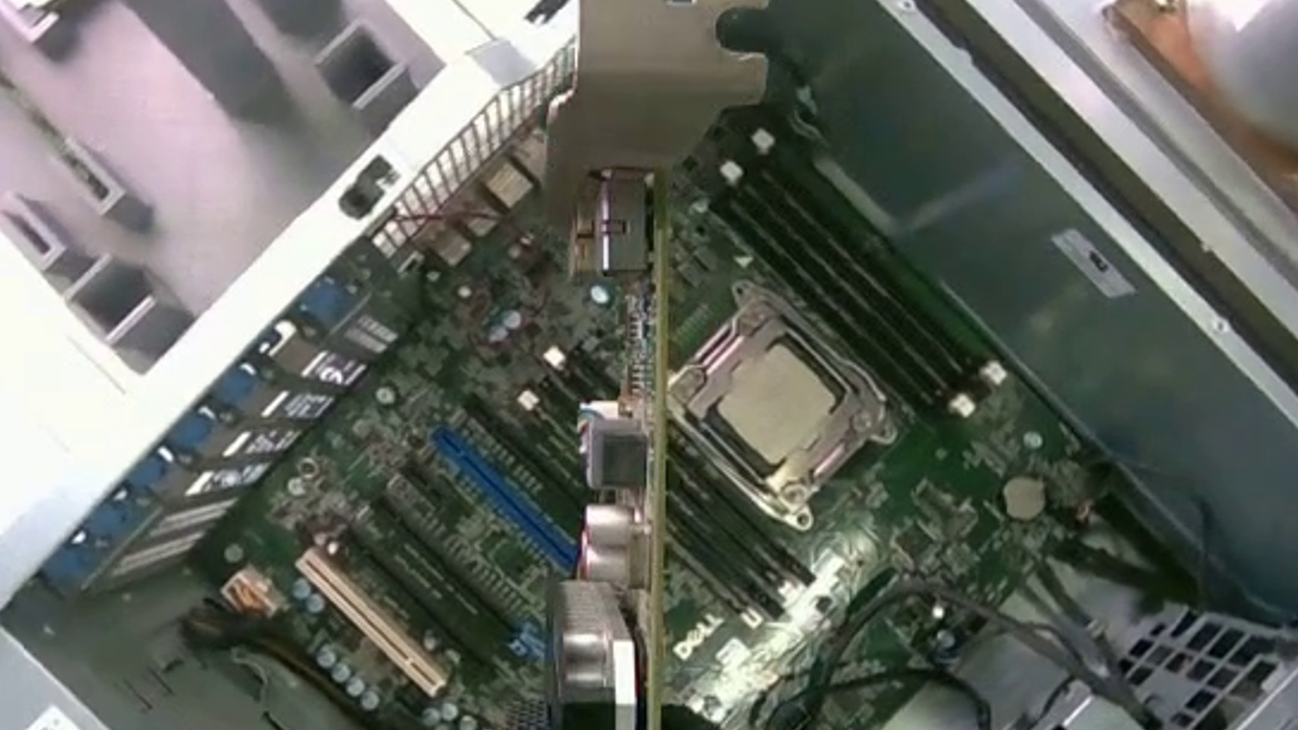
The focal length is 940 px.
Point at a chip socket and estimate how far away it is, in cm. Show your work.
Position in the image: (774, 399)
Endpoints: (709, 341), (841, 465)
Span in the image = √((841 − 709)² + (465 − 341)²) = 181 px
Physical span ≈ 8.3 cm
Distance from the camera = focal length × physical span ÷ span in the image = 940 × 8.3 ÷ 181 = 43.1 cm
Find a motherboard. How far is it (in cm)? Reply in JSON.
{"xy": [857, 452], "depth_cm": 43.3}
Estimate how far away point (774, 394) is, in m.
0.425
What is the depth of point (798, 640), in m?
0.433
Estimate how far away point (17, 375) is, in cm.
44.8
